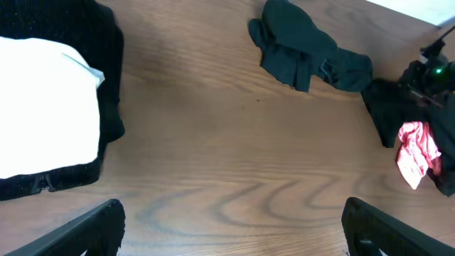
(1) Give the distance from the end effector fingertips to the white garment seen at 50,81. Measure in inches. Roughly is fine.
Solution: 10 inches
